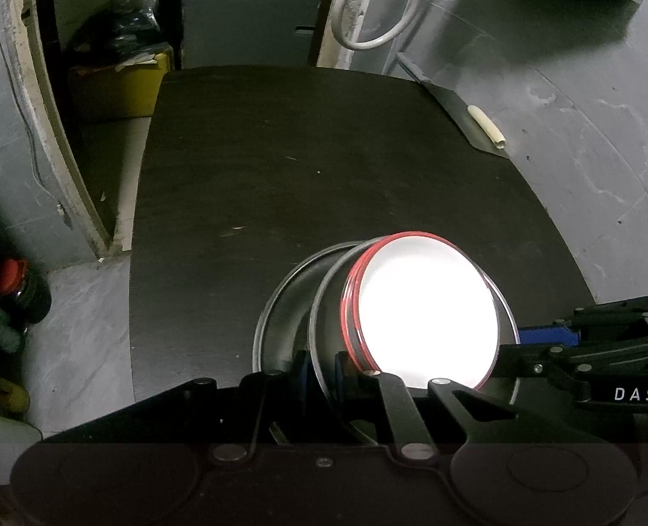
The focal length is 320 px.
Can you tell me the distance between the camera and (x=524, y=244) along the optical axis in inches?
12.37

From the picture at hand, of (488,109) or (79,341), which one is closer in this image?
(488,109)

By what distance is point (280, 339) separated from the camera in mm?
172

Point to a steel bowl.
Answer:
[329, 313]

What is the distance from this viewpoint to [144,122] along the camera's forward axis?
1.344m

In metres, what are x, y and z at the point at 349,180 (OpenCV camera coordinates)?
(0.024, -0.079, 0.297)

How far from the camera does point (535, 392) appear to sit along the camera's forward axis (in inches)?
8.62

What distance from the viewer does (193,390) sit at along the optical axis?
0.082m

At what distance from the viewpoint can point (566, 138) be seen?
314 millimetres

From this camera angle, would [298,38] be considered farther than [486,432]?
Yes

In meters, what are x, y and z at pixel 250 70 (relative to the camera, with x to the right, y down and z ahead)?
(-0.102, -0.272, 0.385)

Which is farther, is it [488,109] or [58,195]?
[58,195]

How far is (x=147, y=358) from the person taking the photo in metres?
0.175

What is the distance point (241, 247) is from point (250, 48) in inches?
38.32

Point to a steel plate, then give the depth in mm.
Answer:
[278,313], 177 mm

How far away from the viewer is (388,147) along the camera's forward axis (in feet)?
1.124

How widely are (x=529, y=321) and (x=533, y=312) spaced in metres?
0.015

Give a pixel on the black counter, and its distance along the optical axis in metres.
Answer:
[321,180], 0.287 metres

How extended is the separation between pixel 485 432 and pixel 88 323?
3.683 ft

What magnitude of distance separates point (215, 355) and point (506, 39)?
22.38 inches
